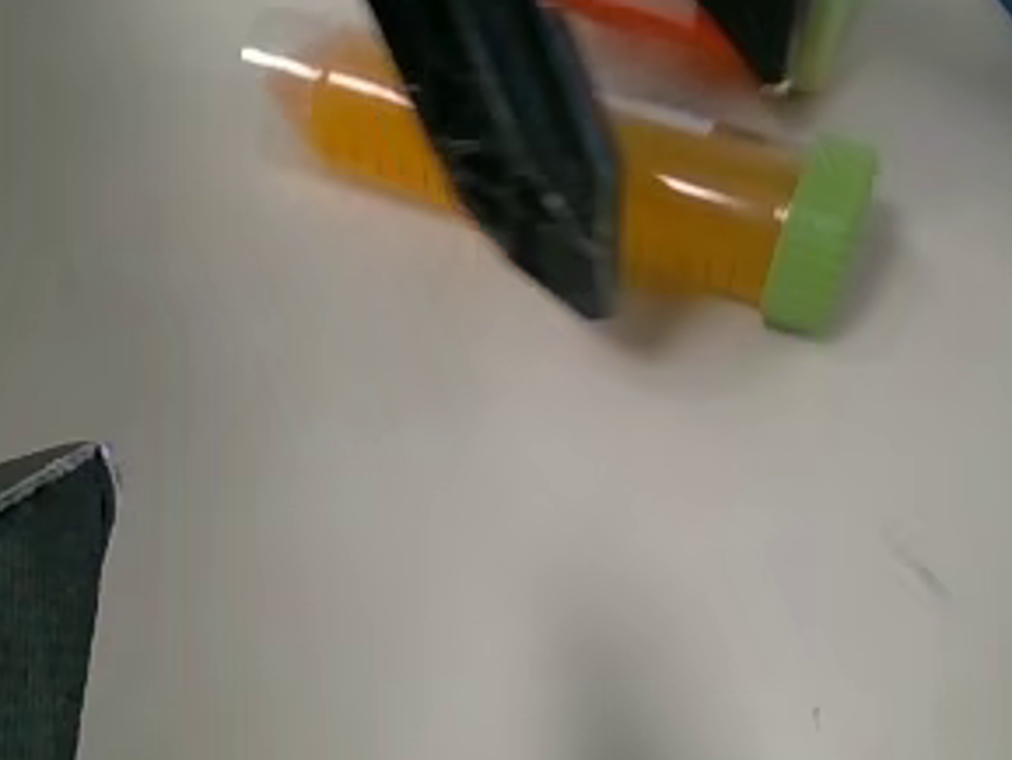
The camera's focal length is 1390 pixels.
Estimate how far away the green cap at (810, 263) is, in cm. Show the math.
Actual size ≈ 3.3 cm
Edges: (789, 331), (850, 142)
Size in the image = √((850 − 789)² + (331 − 142)²) = 199 px
Depth = focal length × actual size ÷ size in the image = 1390 × 3.3 ÷ 199 = 23.1 cm
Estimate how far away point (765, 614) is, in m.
0.203
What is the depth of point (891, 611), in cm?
20.5
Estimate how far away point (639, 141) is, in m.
0.233
